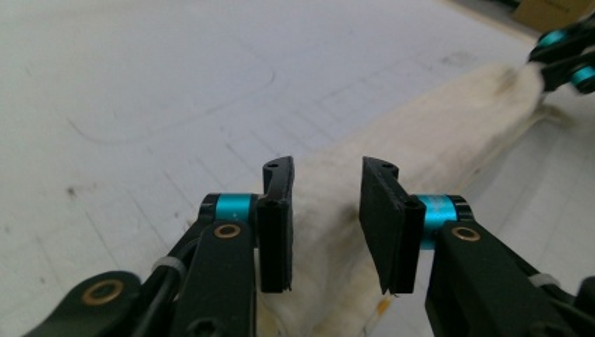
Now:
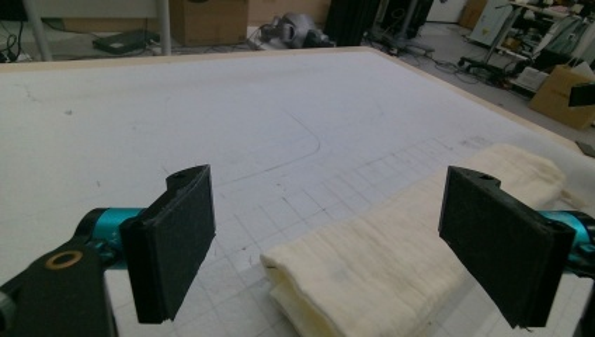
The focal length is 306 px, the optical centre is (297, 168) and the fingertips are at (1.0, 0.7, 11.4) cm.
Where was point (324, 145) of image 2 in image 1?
[281, 75]
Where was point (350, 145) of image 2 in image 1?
[312, 72]
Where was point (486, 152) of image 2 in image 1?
[469, 70]
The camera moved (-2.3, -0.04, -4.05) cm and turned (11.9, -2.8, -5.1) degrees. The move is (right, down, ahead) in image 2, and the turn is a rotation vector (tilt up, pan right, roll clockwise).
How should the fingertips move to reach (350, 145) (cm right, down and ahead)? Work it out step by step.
Same point in image 1: (312, 72)
Lens distortion: small
Corrected for the turn = (312, 72) rotated by (-11.9, 2.8, 5.1) degrees = (332, 140)
Shift in x = 332 - 350 = -18 px
Pixels from centre = 332 - 297 = 35 px
Depth = (focal length * move right - pixels from centre * move ahead) / shift = (306 * (-2.3) - 35 * (-4.05)) / (-18) = (-703.8 - (-141.75)) / (-18) = -562.05 / (-18) = 31.2 cm
Right of the camera = (x - centre x) * depth / focal length = (350 - 297) * 31.2 / 306 = 5.4 cm
Down from the camera = (y - centre y) * depth / focal length = (145 - 168) * 31.2 / 306 = -2.3 cm
From the fingertips = (right, down, depth) - fingertips = (5.4, -2.3, 31.2) - (1.0, 0.7, 11.4) = (4.4, -3.0, 19.8) cm
If I closed now, would that point be between the fingertips? no
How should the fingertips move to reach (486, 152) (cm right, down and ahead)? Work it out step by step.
Same point in image 1: (469, 70)
Lens distortion: small
Corrected for the turn = (469, 70) rotated by (-11.9, 2.8, 5.1) degrees = (487, 151)
Shift in x = 487 - 486 = 1 px, too small to triangulate
Estimated depth ~ 30.4 cm
Right of the camera = (x - centre x) * depth / focal length = (486 - 297) * 30.4 / 306 = 18.8 cm
Down from the camera = (y - centre y) * depth / focal length = (152 - 168) * 30.4 / 306 = -1.6 cm
From the fingertips = (right, down, depth) - fingertips = (18.8, -1.6, 30.4) - (1.0, 0.7, 11.4) = (17.8, -2.3, 19.0) cm
If I closed now, would that point be between the fingertips? no
